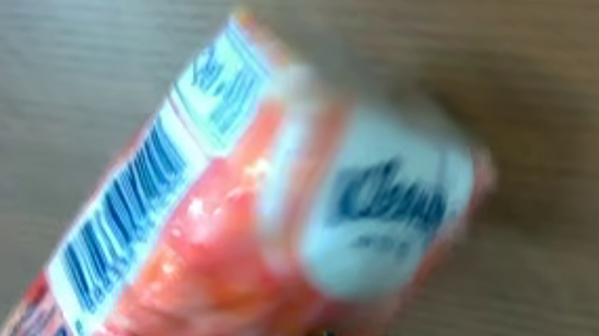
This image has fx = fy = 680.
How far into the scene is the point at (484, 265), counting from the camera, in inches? About 5 in.
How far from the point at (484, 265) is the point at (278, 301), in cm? About 5 cm.
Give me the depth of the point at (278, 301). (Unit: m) About 0.10 m.
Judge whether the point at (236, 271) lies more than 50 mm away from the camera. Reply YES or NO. YES.
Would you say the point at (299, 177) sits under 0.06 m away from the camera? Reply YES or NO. NO.
